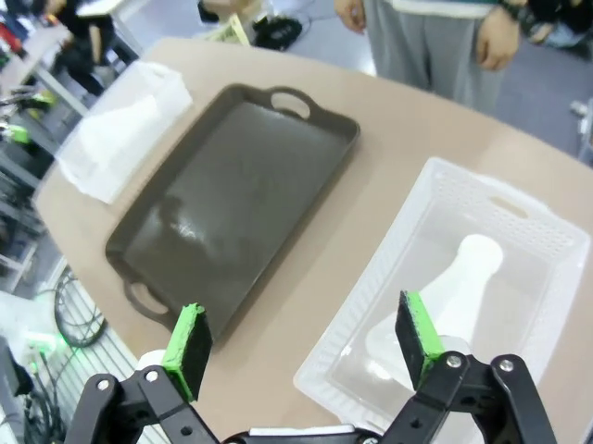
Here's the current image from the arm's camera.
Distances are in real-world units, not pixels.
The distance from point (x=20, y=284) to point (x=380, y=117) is 2752 mm.
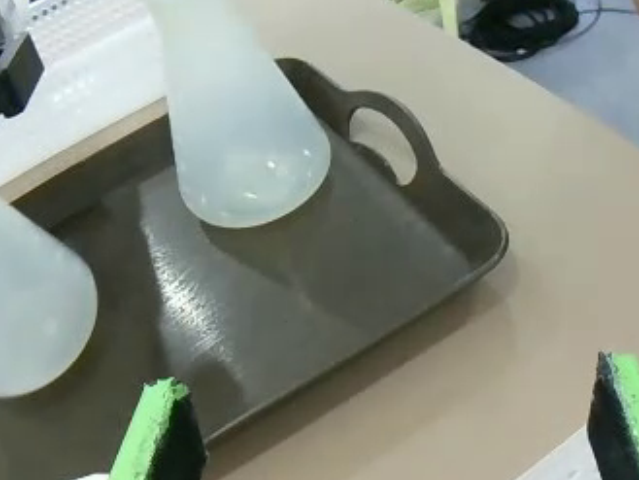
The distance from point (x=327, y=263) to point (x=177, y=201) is 140 mm.
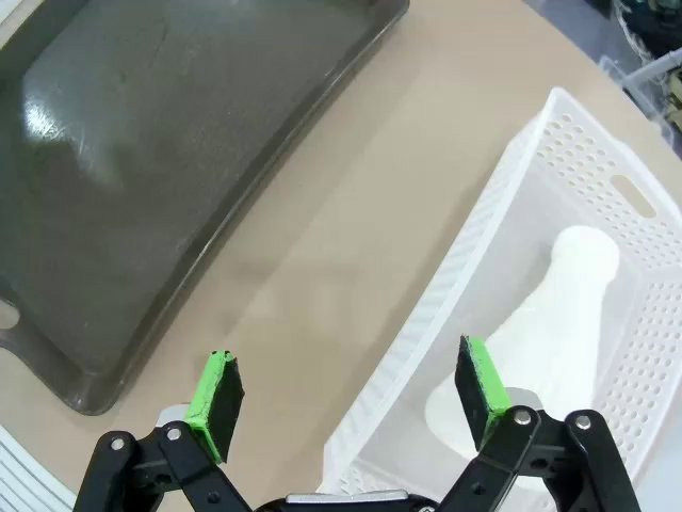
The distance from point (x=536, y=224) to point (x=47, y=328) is 377 mm.
